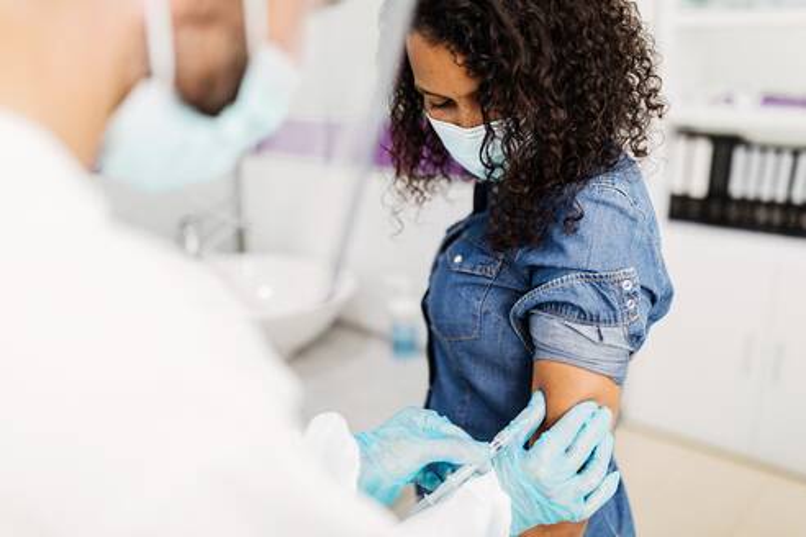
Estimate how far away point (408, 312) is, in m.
1.303
